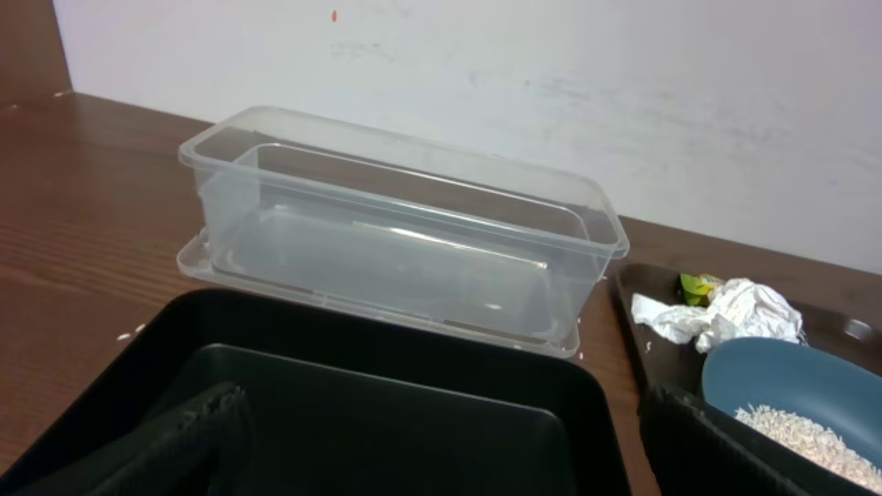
The black tray near 400,411 lies roughly 19.9 cm from the fingertips.
